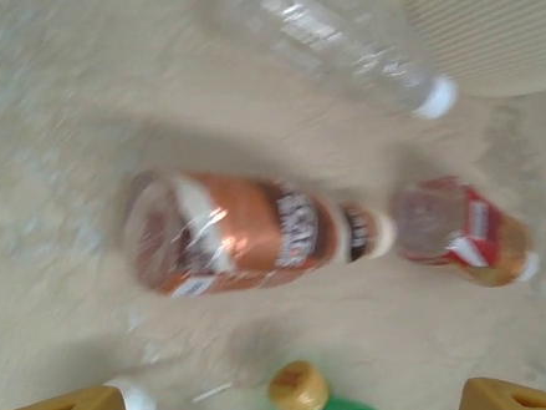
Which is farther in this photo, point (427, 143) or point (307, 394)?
point (427, 143)

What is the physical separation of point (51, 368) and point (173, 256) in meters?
0.086

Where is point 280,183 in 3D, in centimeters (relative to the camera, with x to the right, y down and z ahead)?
(0.4, -1.0, 24.2)

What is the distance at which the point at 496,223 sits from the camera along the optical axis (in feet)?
1.049

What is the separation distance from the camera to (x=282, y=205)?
9.07 inches

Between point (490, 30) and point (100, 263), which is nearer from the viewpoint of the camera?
point (100, 263)

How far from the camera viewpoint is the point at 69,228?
23.1cm

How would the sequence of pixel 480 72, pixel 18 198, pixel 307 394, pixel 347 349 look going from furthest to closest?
pixel 480 72
pixel 347 349
pixel 307 394
pixel 18 198

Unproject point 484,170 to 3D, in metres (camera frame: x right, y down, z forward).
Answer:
(0.184, -0.030, 0.418)

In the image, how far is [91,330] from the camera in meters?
0.232

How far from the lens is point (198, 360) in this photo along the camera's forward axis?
26.0cm

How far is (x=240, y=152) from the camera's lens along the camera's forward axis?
0.286 m

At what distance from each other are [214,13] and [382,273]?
202 millimetres

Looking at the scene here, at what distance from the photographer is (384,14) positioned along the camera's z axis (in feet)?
0.926

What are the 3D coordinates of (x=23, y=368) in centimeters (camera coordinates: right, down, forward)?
(-11.2, 7.3, 21.5)

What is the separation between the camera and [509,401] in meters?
0.075

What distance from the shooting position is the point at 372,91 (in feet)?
0.999

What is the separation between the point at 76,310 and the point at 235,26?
0.174 metres

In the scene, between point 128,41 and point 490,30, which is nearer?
point 128,41

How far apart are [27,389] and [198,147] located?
145mm

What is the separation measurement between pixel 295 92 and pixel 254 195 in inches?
4.43

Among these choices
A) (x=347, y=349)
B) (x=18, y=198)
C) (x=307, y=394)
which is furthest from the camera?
(x=347, y=349)

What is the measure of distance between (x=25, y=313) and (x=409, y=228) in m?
0.239
